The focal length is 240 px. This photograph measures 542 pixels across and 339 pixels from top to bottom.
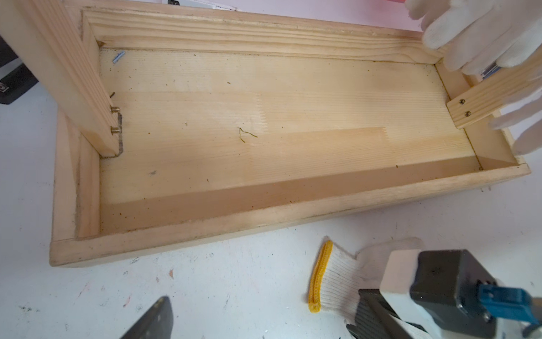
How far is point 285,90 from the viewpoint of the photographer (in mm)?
328

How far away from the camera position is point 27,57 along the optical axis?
0.122m

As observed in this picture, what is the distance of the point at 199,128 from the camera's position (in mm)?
271

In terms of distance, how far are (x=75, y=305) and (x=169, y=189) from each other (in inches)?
4.54

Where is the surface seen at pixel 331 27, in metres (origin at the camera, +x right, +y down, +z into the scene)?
(0.081, -0.178, 0.327)

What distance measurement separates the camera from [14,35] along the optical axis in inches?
4.36

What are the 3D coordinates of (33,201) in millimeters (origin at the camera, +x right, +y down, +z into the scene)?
(-212, 27, 207)

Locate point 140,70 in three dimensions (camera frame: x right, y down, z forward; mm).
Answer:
(-149, -105, 270)

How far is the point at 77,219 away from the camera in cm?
17.0

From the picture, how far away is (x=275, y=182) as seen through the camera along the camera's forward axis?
0.277 m

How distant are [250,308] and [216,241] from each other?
0.069 m

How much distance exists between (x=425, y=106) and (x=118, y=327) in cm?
49.7

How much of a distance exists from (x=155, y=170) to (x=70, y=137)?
74 mm

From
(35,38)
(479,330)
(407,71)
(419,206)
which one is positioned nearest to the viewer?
(35,38)

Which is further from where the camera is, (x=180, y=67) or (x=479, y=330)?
(x=180, y=67)

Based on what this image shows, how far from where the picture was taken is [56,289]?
19.1 cm

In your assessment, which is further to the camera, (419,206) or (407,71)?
(407,71)

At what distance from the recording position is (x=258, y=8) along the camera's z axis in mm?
376

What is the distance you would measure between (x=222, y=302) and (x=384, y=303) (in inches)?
5.57

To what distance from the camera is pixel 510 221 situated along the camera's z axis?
38.2 centimetres

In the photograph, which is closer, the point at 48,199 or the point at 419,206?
the point at 48,199

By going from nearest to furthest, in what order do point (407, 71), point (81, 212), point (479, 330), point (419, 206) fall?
point (479, 330), point (81, 212), point (419, 206), point (407, 71)

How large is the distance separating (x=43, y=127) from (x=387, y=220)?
15.66 inches
